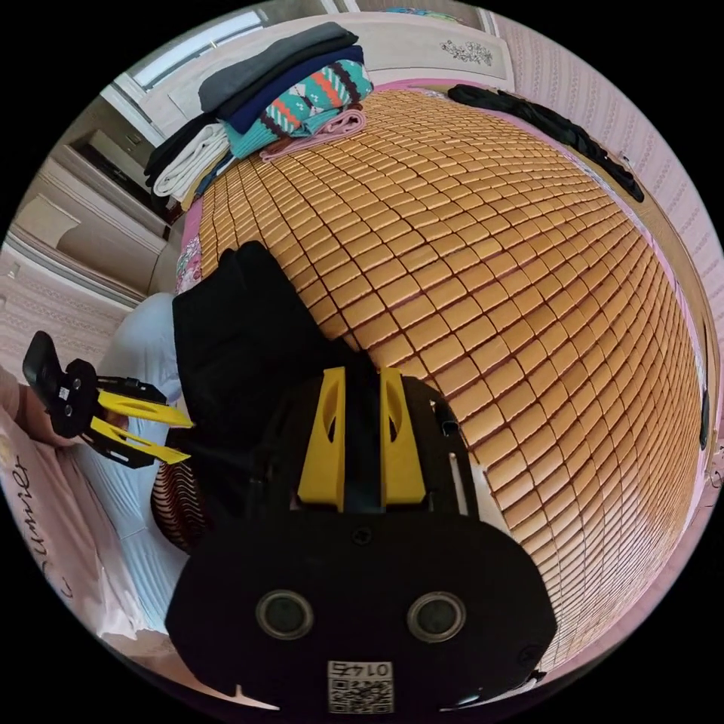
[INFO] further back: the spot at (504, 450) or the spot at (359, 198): the spot at (359, 198)
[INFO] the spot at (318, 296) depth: 240 millimetres
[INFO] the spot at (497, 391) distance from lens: 192 millimetres
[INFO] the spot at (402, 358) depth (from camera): 213 millimetres
